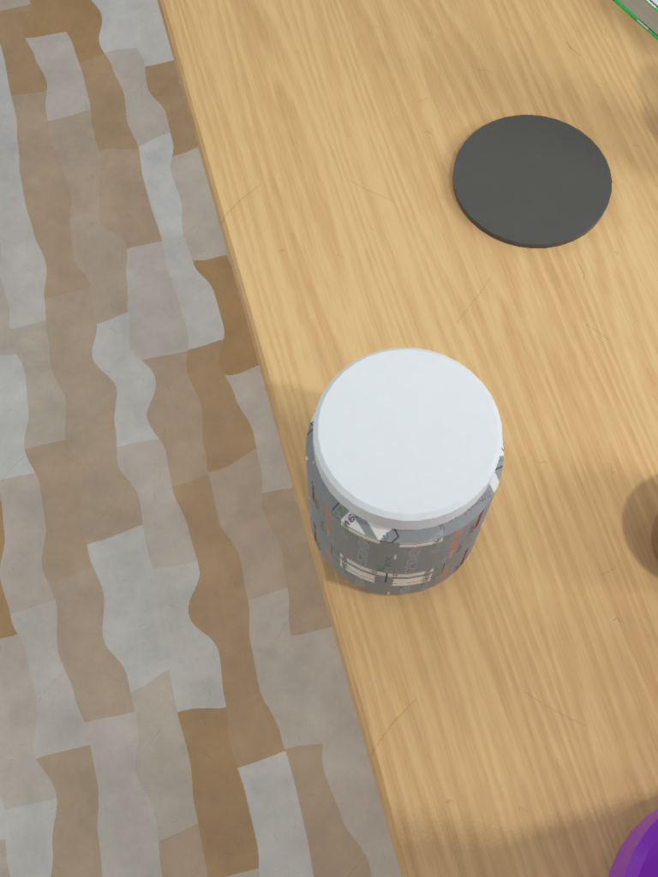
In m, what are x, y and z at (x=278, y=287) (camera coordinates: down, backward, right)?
(-0.080, -0.552, -0.027)

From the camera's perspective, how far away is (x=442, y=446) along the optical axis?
404mm

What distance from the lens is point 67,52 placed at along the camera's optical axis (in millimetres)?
1482

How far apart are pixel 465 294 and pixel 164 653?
715 mm

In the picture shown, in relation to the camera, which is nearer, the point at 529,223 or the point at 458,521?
the point at 458,521

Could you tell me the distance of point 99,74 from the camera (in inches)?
57.71

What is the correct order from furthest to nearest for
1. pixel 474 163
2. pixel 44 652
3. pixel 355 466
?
pixel 44 652
pixel 474 163
pixel 355 466

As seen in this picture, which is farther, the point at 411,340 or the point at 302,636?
the point at 302,636

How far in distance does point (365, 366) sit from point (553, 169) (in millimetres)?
227

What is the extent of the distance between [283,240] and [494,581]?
0.215 m

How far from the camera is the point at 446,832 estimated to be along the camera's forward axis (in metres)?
0.445

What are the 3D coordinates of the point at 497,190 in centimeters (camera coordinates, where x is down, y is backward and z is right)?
(-13.6, -57.2, 9.2)

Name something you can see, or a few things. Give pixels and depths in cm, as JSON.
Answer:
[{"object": "coaster", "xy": [531, 181], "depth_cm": 57.4}]

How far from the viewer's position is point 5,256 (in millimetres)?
1347

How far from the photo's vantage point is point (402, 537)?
1.341ft

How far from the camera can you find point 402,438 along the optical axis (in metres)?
0.406

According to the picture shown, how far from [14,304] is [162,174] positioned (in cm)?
26.5

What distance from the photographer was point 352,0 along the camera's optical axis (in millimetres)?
632
